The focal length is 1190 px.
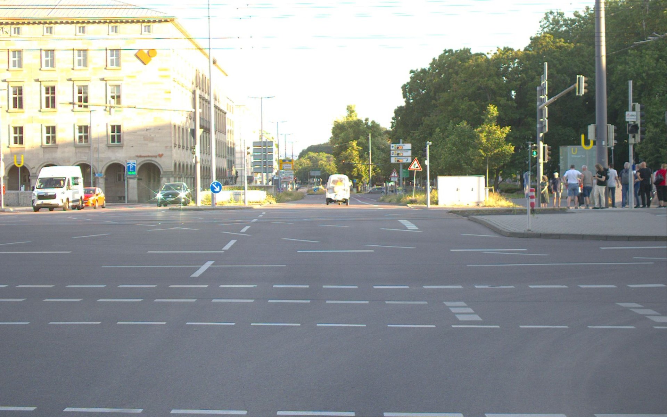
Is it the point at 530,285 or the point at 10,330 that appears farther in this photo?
the point at 530,285

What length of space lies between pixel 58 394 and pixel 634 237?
1804cm

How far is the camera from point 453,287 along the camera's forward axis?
16.4 meters

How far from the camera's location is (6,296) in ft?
50.2

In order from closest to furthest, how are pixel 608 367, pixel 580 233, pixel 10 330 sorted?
1. pixel 608 367
2. pixel 10 330
3. pixel 580 233

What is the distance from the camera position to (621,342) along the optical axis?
11.5 m

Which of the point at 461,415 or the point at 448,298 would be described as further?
the point at 448,298

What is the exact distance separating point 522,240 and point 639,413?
690 inches

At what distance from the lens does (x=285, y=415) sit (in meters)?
7.97

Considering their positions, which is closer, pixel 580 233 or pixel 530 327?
pixel 530 327

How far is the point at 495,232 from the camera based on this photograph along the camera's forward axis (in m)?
28.0

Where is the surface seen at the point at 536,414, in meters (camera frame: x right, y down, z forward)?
(1.39, 1.42, 8.09)

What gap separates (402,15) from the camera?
127ft

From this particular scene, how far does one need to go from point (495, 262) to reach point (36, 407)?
521 inches

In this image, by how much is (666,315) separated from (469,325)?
2.58m

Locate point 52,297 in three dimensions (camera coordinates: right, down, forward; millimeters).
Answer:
(-3536, 1179, 15101)

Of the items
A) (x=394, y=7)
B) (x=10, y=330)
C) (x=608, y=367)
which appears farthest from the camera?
(x=394, y=7)

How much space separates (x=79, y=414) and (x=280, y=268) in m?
11.4

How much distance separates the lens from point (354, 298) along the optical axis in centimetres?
1517

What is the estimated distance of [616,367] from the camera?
10055mm

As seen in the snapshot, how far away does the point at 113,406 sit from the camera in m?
8.15

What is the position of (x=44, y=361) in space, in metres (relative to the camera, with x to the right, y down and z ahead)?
(-2.39, 1.30, 9.92)

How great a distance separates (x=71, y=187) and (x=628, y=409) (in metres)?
64.6
